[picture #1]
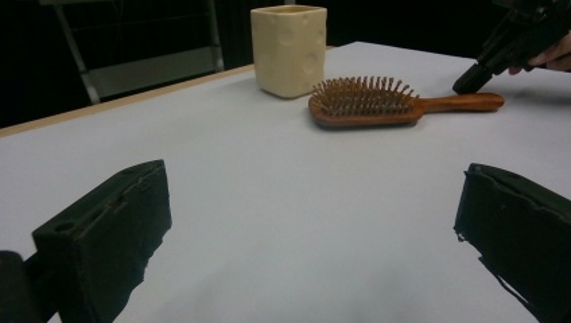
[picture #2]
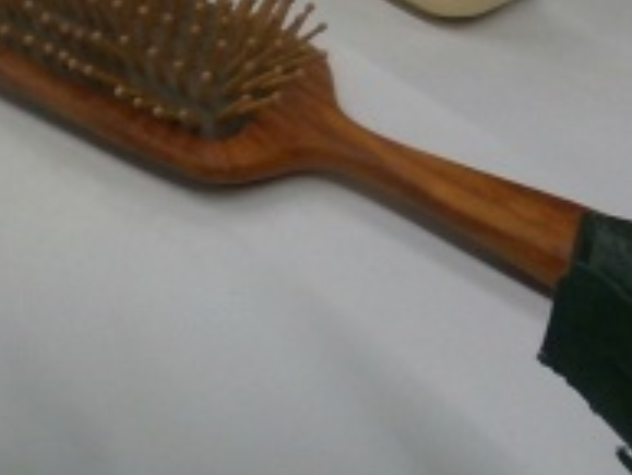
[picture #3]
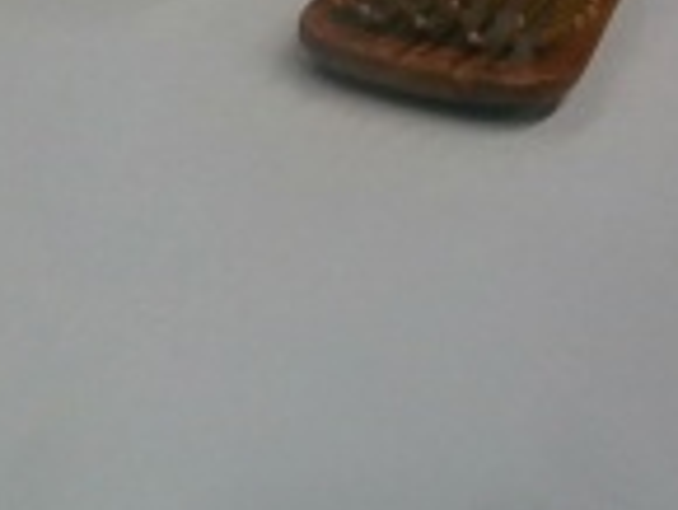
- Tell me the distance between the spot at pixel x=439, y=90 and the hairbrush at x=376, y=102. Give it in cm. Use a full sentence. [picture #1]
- The 3D distance between the spot at pixel x=439, y=90 and the hairbrush at x=376, y=102 comes to 16.4 cm.
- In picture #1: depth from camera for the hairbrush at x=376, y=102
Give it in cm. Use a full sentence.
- From the lens, the hairbrush at x=376, y=102 is about 32.5 cm away.
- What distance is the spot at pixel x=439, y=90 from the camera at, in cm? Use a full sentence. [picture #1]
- Seen from the camera, the spot at pixel x=439, y=90 lies at a depth of 42.5 cm.
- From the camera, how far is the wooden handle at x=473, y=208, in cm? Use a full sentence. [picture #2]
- The image puts the wooden handle at x=473, y=208 at a depth of 21.2 cm.
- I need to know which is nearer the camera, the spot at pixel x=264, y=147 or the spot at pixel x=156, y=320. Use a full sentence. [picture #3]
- The nearer to the camera, of the spot at pixel x=264, y=147 and the spot at pixel x=156, y=320, is the spot at pixel x=156, y=320.
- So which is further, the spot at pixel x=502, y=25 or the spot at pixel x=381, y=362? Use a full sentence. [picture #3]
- In terms of distance to the camera, between the spot at pixel x=502, y=25 and the spot at pixel x=381, y=362 the larger belongs to the spot at pixel x=502, y=25.
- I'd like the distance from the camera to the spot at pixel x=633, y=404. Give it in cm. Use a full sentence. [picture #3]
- The spot at pixel x=633, y=404 has a depth from the camera of 21.8 cm.
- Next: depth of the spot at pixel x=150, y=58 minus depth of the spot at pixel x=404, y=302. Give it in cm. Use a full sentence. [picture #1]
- The spot at pixel x=150, y=58 is more remote from the camera than the spot at pixel x=404, y=302 by 147.9 cm.
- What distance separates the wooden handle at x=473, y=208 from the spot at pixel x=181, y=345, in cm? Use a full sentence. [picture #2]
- The distance separating the wooden handle at x=473, y=208 and the spot at pixel x=181, y=345 is roughly 9.2 cm.
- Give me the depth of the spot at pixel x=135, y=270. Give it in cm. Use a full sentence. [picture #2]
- From the lens, the spot at pixel x=135, y=270 is about 18.6 cm away.
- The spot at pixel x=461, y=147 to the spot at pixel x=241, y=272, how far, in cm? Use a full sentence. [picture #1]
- Measured in 3D, the distance from the spot at pixel x=461, y=147 to the spot at pixel x=241, y=272 is 24.9 cm.
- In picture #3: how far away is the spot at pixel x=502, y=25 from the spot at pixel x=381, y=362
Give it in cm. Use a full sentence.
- The distance of the spot at pixel x=381, y=362 from the spot at pixel x=502, y=25 is about 12.1 cm.
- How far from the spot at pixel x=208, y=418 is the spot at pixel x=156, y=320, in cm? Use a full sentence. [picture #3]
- The real-world distance between the spot at pixel x=156, y=320 and the spot at pixel x=208, y=418 is approximately 3.0 cm.
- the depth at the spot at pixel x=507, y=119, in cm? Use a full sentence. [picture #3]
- Relative to the camera, the spot at pixel x=507, y=119 sits at a depth of 30.0 cm.
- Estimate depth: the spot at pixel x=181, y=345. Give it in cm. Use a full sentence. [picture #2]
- The distance from the camera to the spot at pixel x=181, y=345 is 17.4 cm.
